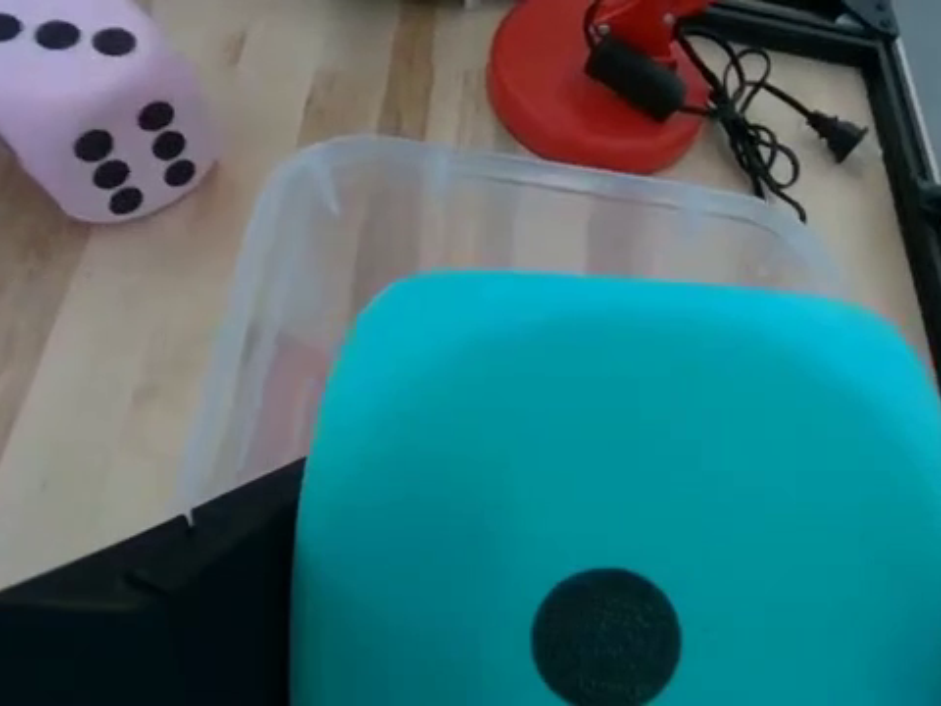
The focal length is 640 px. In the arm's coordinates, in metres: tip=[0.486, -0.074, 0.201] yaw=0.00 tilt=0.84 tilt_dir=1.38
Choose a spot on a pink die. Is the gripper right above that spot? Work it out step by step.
Pink die: at (67, 69)
Spot straight below the gripper: (608, 463)
Offset right in the picture ≈ -0.191 m
Offset up in the picture ≈ 0.195 m
Picture right, in the arm's axes = (cos(yaw), sin(yaw)) = (cos(0.00), sin(0.00)) = (1.000, 0.000)
Picture up, in the arm's axes = (-sin(yaw), cos(yaw)) = (0.000, 1.000)
Move = offset right * picture right + offset up * picture up = -0.191 * (1.000, 0.000) + 0.195 * (0.000, 1.000) = (-0.191, 0.195) m
Goal = tip + move = (0.486, -0.074) + (-0.191, 0.195) = (0.295, 0.121) m
Length of the move = sqrt((-0.191)^2 + 0.195^2) = 0.273 m
Lined up (within 0.02 m)? 0.273 >= 0.02, so no
